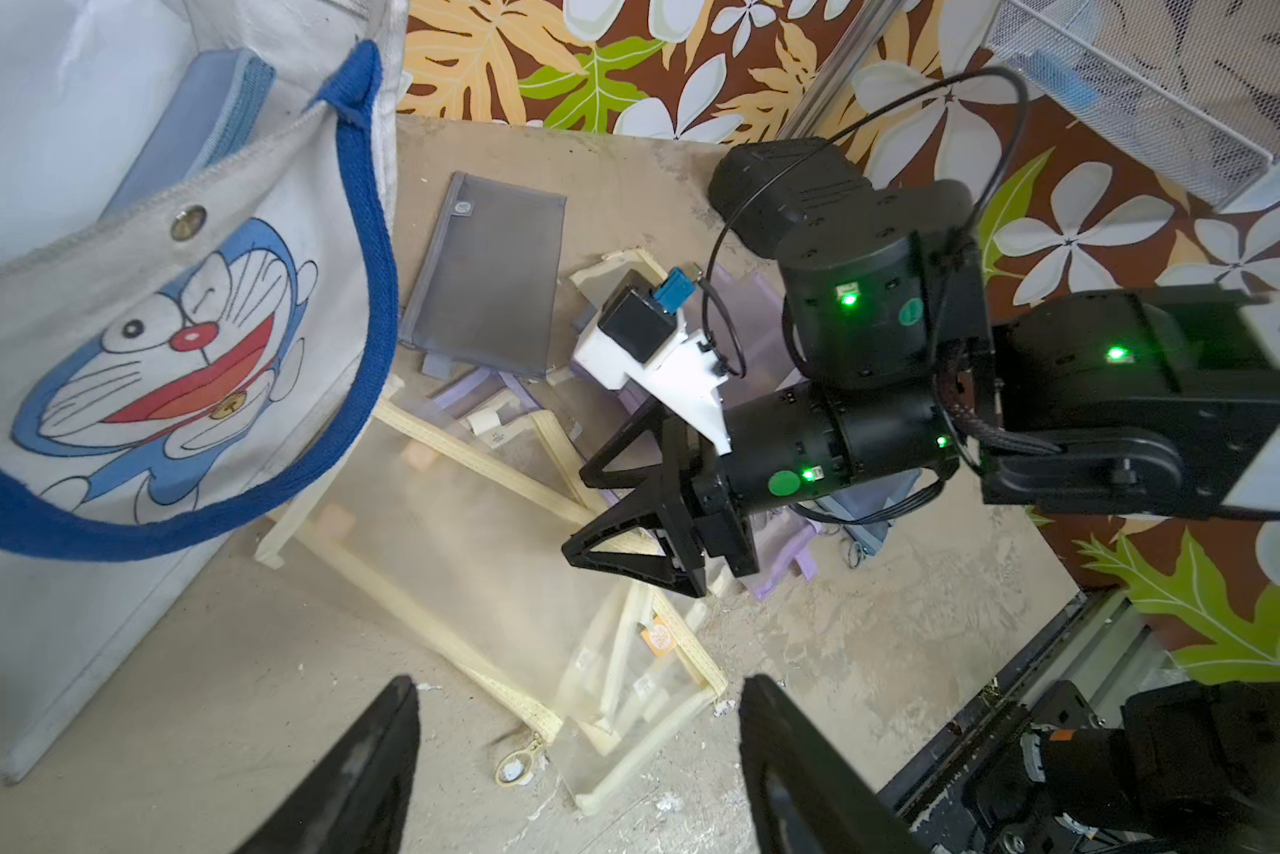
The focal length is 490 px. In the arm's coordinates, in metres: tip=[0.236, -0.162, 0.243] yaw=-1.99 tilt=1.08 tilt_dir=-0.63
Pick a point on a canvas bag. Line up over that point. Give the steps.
Canvas bag: pixel (40, 618)
Where the gripper would land: (436, 748)
Gap right in the image: about -0.173 m
Gap up in the image: about 0.040 m
Image right, in the arm's axes = (cos(yaw), sin(yaw)) = (cos(-1.99), sin(-1.99)) = (-0.407, -0.913)
Image up, in the arm's axes = (-sin(yaw), cos(yaw)) = (0.913, -0.407)
Move = gap right * image right + gap up * image up = -0.173 * (-0.407, -0.913) + 0.040 * (0.913, -0.407) = (0.107, 0.142) m
Goal = tip + move = (0.236, -0.162) + (0.107, 0.142) = (0.343, -0.020) m
Distance to move = sqrt(0.107^2 + 0.142^2) = 0.178 m
Already lined up (within 0.02 m)? 0.178 >= 0.02, so no
